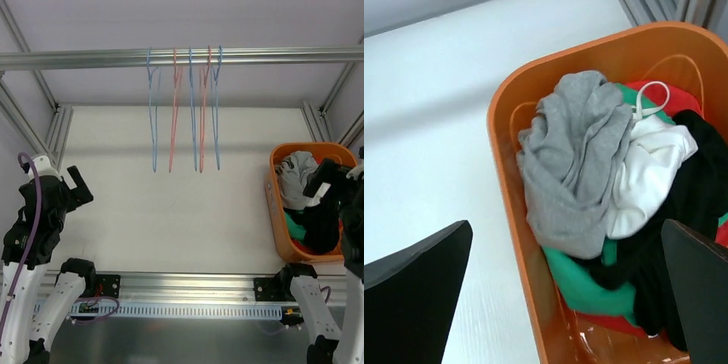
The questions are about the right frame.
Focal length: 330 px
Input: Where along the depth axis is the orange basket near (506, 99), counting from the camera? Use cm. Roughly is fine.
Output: About 40 cm.
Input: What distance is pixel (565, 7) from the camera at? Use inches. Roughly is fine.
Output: Approximately 25 in.
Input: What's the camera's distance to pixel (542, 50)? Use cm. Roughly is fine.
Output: It's roughly 60 cm from the lens.
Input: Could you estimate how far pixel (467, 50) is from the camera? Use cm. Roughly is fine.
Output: The depth is 63 cm.
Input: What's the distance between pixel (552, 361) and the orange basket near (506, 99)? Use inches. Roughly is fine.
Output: Roughly 11 in in a straight line.
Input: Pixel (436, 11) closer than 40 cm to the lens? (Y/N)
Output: N
